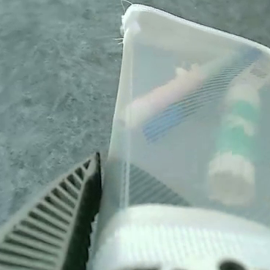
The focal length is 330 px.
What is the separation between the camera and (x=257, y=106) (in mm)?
236

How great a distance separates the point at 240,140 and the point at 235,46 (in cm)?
6.8

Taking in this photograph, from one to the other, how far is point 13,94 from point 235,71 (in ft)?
0.530

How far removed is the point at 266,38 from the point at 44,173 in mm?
192

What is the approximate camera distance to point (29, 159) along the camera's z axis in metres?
0.239

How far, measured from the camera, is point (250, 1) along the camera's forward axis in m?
0.246

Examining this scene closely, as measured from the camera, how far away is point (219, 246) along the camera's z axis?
85 mm

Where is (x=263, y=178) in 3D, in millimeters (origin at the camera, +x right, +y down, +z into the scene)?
(90, 30, 232)

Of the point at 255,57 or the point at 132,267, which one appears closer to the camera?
the point at 132,267

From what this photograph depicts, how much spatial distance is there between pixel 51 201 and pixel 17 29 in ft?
0.570

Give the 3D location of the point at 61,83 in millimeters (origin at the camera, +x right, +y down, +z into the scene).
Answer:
(-54, -37, 240)

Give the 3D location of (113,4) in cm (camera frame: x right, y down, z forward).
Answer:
(-1.6, -9.6, 24.2)

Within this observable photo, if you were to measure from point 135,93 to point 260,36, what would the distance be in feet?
0.343

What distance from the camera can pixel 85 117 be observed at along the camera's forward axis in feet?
0.787

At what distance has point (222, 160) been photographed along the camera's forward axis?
0.761 ft

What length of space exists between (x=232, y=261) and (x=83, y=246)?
0.149ft

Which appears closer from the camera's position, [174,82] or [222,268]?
[222,268]

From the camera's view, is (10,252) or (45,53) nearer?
(10,252)

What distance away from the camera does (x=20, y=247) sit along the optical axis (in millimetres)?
88

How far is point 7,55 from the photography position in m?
0.239

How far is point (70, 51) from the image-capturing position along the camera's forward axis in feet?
0.789
